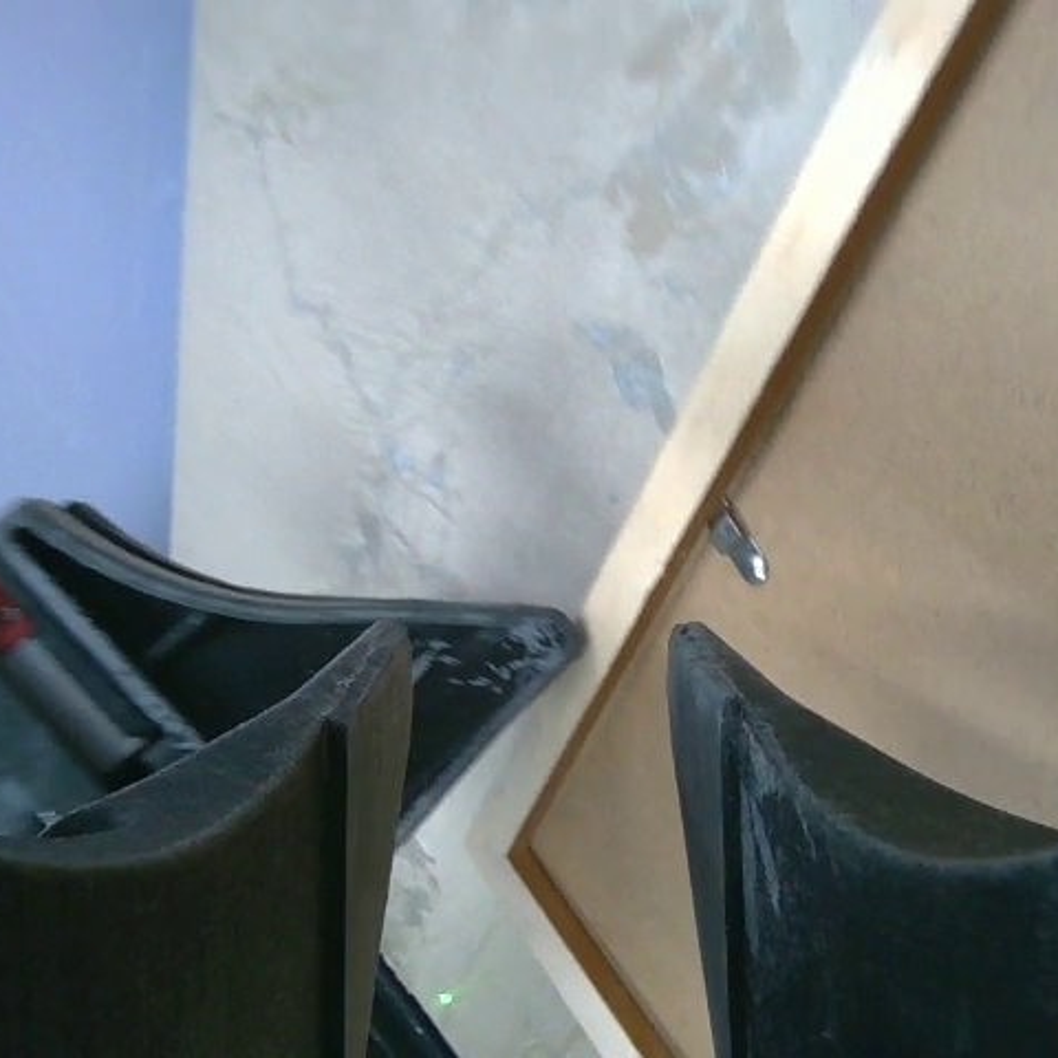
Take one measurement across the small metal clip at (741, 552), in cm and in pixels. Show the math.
Physical span ≈ 1.7 cm
Edges: (717, 516), (761, 582)
Apparent span = √((761 - 717)² + (582 - 516)²) = 79 px
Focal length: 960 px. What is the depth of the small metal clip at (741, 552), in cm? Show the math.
Distance from the camera = focal length × physical span / apparent span = 960 × 1.7 / 79 = 20.7 cm
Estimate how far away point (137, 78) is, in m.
0.419
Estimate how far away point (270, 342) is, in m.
0.379
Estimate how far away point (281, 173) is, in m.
0.354
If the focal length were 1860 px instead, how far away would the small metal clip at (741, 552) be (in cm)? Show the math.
Distance from the camera = focal length × physical span / apparent span = 1860 × 1.7 / 79 = 40.0 cm
